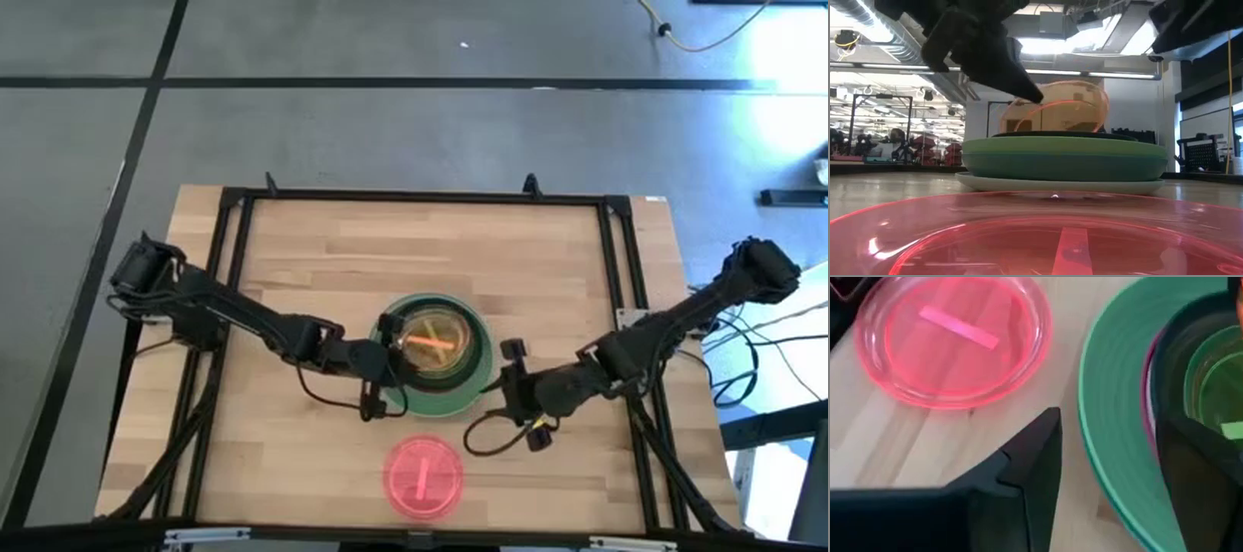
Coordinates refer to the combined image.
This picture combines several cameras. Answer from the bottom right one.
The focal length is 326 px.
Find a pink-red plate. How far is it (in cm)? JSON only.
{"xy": [954, 328], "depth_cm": 28.3}
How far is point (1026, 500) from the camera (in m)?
0.061
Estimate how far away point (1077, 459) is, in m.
0.245
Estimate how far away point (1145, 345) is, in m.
0.274
